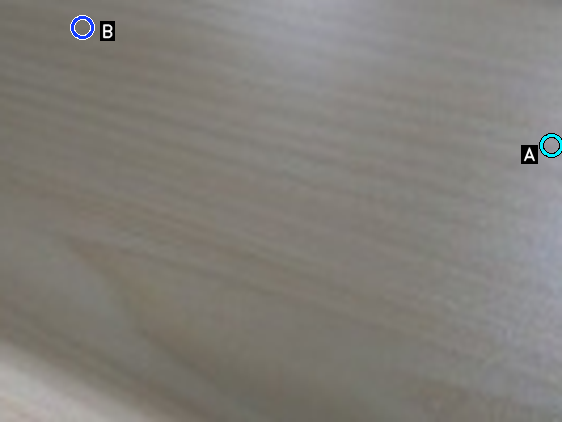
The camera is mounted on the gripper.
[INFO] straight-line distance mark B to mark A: 15.9 cm
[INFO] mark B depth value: 31.2 cm
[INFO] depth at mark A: 24.2 cm
